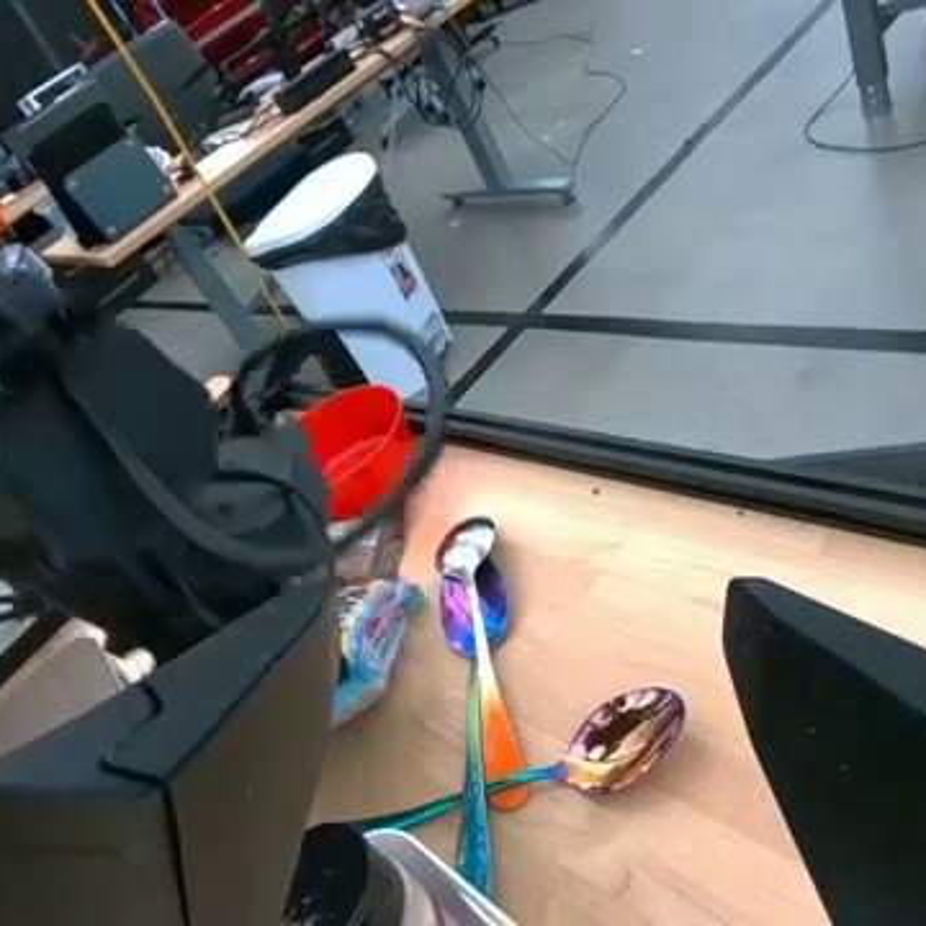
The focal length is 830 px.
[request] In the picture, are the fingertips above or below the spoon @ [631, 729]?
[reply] above
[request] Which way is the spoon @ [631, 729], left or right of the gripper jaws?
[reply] right
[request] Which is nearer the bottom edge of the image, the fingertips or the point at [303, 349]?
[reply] the fingertips
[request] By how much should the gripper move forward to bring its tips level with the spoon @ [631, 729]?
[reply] 20.1 cm
